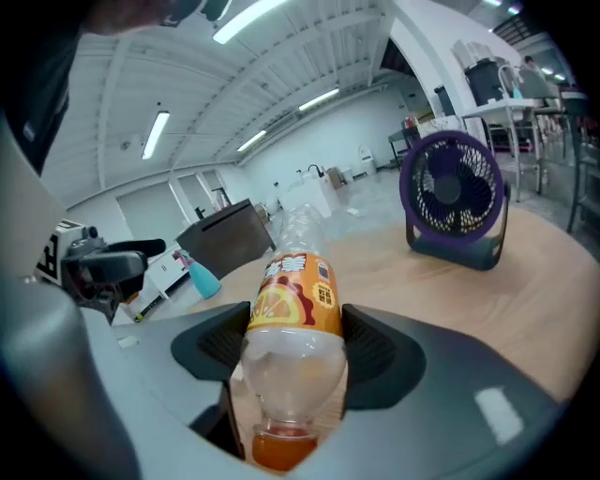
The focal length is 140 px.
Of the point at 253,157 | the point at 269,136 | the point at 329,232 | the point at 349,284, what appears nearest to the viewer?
the point at 349,284

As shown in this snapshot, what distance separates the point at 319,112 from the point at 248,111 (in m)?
2.34

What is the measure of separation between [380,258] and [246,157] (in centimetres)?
623.9

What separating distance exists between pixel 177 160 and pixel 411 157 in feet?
14.85

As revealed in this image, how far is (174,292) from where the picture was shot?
2.41 meters

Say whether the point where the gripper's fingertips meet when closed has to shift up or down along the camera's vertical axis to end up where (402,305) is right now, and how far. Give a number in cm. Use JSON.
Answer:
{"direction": "down", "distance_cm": 4.2}

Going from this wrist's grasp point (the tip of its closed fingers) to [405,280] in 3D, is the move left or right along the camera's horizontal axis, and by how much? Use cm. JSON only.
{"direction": "right", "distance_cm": 17.8}

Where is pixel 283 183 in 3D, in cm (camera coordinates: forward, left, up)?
(551.1, 56.2, 214.7)

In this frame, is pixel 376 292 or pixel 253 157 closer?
pixel 376 292

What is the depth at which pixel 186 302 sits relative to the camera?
5.629 ft

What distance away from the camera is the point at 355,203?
2134 mm

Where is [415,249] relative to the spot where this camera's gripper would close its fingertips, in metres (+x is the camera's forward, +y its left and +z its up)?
(0.113, -0.227, 0.028)

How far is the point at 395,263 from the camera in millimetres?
229

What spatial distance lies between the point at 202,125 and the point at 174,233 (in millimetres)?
2735

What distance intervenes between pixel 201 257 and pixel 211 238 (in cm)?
20.2

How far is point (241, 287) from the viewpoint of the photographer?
41.5 centimetres

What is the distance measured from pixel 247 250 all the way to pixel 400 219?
1.50 meters

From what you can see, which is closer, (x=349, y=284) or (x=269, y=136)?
(x=349, y=284)

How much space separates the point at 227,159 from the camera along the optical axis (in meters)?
4.72

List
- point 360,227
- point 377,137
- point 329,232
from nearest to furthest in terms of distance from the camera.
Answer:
point 360,227 → point 329,232 → point 377,137

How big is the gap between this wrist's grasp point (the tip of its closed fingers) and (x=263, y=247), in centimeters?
154.5

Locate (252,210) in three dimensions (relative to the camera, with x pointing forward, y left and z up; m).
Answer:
(1.608, 0.525, 0.305)

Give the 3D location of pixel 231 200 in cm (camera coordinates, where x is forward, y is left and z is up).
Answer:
(498.7, 250.1, 137.0)

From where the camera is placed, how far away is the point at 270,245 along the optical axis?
1730mm

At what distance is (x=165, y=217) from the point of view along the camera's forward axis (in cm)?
290.8

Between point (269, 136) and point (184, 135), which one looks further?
point (269, 136)

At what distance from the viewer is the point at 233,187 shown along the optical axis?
16.954 ft
